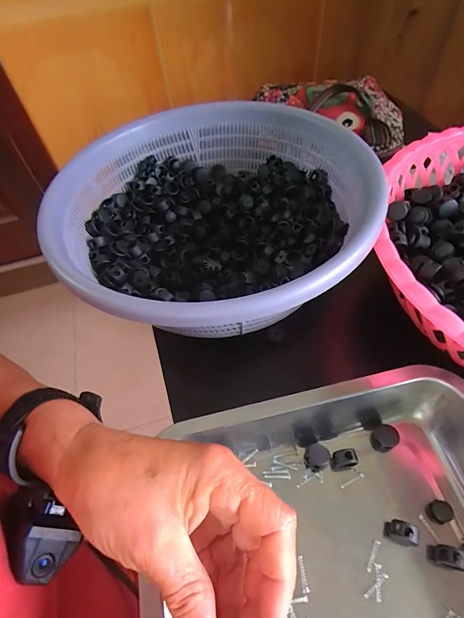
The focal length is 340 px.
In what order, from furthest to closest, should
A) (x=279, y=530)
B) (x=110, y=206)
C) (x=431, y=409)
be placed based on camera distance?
(x=110, y=206) → (x=431, y=409) → (x=279, y=530)

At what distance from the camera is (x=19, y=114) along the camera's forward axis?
90.1cm

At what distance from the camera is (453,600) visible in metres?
0.212

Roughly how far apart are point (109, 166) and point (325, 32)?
107.0 centimetres

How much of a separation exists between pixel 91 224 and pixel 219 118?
0.624 ft

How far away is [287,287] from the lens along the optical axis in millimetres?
221

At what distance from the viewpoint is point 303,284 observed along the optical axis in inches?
8.76

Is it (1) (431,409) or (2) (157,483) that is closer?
(2) (157,483)

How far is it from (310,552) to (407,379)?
13.6cm

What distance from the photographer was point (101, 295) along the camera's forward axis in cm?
23.2

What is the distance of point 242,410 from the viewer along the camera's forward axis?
0.243 m

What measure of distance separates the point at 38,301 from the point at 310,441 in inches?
50.91

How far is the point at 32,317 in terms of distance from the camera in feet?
4.252

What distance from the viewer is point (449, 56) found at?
64.9 cm

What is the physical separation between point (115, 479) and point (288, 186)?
0.317 meters

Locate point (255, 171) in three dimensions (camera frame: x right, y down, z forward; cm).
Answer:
(2.8, -16.6, 41.4)

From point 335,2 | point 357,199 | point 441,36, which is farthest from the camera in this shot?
point 335,2

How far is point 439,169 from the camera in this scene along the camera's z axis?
0.353 metres

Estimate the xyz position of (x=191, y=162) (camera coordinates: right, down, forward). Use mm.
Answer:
(-47, -171, 402)

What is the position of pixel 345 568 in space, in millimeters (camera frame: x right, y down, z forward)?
(73, 168, 222)

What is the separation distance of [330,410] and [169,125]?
1.095 ft

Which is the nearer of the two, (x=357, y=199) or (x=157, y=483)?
(x=157, y=483)

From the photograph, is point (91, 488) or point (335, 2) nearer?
point (91, 488)
